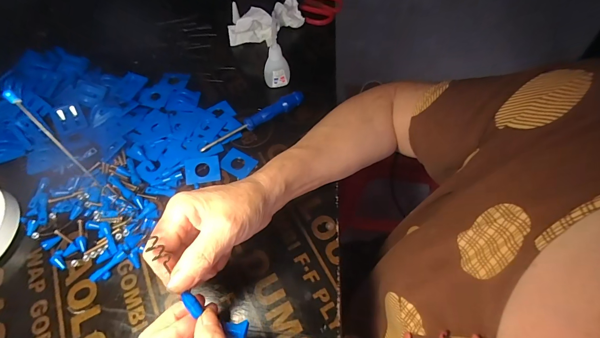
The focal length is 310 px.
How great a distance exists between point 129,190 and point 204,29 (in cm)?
29.0

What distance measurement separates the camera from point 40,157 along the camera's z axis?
0.38 metres

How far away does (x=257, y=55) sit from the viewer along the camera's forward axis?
1.597 ft

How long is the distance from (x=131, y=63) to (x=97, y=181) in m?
0.22

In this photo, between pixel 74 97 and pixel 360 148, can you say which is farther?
pixel 74 97

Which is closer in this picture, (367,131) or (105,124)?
(367,131)

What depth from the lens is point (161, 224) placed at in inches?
9.46

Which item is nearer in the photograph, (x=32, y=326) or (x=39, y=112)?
(x=32, y=326)

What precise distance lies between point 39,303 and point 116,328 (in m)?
0.08

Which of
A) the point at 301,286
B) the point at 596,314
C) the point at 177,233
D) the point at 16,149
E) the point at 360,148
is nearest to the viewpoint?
the point at 596,314

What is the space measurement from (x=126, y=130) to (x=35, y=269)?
0.598 feet

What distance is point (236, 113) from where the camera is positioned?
42.3cm

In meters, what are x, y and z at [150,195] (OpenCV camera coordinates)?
(-0.173, 0.031, 0.357)

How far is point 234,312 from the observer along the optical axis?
29.5 centimetres

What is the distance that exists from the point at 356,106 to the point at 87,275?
33.8cm

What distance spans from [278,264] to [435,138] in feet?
0.67

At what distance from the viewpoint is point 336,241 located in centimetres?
33.1

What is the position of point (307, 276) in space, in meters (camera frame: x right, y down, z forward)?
(0.008, 0.109, 0.312)

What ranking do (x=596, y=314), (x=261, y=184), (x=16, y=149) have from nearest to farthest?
(x=596, y=314), (x=261, y=184), (x=16, y=149)

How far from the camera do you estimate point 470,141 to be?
0.27 m

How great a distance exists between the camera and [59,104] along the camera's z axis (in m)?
0.42

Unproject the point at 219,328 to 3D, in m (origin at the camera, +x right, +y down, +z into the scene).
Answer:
(-0.058, 0.114, 0.221)

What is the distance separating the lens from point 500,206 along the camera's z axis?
0.23m
